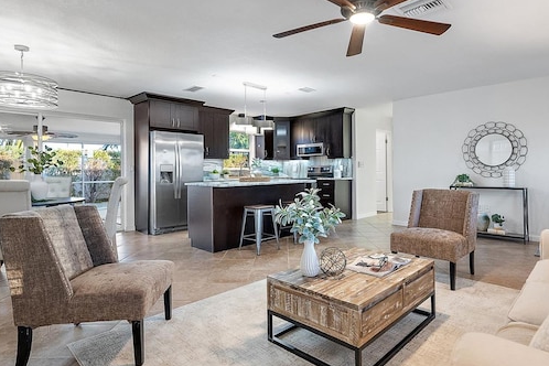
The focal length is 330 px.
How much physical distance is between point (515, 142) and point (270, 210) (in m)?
3.90

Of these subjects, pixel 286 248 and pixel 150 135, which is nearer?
pixel 286 248

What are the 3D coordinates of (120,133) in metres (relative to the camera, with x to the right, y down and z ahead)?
(-2.83, -0.91, 6.37)

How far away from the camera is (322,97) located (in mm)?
5996

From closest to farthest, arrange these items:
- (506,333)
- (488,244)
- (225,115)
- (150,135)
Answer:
(506,333) → (488,244) → (150,135) → (225,115)

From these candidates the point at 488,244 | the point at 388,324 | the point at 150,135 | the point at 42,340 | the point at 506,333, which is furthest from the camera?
the point at 150,135

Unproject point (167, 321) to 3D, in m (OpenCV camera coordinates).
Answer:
(-0.78, 1.01, 2.50)

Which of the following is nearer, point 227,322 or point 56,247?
point 56,247

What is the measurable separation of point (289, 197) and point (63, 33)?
138 inches

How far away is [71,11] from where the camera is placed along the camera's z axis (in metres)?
2.83

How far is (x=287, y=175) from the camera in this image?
8.41 metres

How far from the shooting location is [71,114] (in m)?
5.68

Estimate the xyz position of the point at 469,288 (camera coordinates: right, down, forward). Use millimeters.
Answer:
(1772, 957, 2928)

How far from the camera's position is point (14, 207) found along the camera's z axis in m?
3.19

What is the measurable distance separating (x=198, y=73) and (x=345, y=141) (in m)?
3.72

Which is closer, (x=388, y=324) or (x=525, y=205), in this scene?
(x=388, y=324)

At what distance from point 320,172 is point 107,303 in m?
6.22

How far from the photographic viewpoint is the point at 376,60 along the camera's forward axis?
12.9ft

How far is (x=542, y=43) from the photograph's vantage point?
332 cm

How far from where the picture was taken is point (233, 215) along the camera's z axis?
15.4ft

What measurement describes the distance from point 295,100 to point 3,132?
4679 mm

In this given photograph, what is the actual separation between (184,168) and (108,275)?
4275mm

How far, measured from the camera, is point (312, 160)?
7998 millimetres
